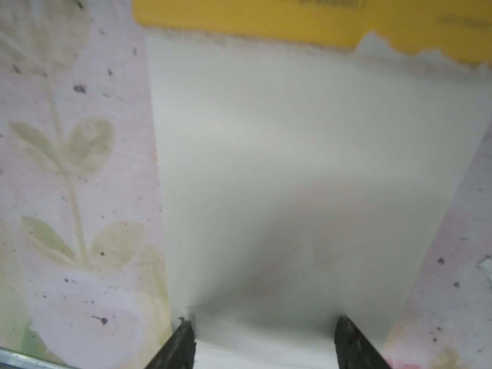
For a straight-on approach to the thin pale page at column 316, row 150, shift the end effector 17 mm right and 68 mm up.
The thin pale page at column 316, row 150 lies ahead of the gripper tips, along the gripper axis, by 13 mm.
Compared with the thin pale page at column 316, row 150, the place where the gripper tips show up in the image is lower.
